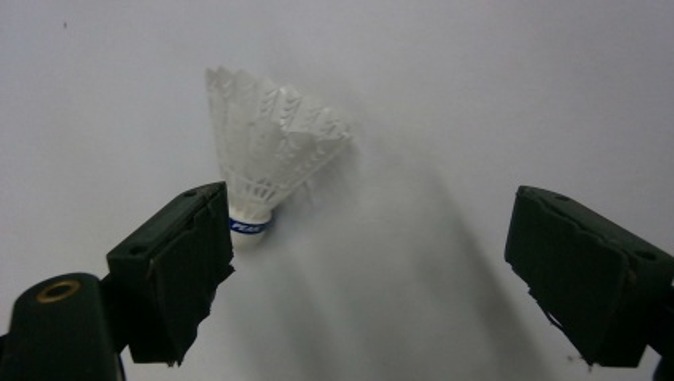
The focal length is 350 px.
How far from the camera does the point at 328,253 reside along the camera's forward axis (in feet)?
0.55

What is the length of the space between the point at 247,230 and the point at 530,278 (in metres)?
0.12

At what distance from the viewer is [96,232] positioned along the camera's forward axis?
21.5 cm

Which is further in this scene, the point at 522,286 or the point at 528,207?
the point at 522,286

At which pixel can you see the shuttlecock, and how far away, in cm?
(266,156), 11.8 cm

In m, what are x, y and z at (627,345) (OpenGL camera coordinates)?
(0.052, -0.028, -0.061)

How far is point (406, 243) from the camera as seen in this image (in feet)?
0.52

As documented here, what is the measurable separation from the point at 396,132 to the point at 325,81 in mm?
44

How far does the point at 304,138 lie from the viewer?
0.11 m

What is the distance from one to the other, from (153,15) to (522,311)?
0.25m

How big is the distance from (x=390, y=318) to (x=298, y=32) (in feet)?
0.48

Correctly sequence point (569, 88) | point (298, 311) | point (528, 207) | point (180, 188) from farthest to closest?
point (180, 188)
point (298, 311)
point (569, 88)
point (528, 207)

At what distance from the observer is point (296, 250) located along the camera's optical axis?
0.17 metres

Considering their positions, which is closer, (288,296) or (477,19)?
(477,19)

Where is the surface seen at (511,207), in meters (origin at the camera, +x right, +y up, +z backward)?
(0.073, -0.007, -0.145)

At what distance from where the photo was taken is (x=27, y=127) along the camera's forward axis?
233 millimetres

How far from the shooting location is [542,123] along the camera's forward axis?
14.2cm

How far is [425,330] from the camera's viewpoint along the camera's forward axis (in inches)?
6.10
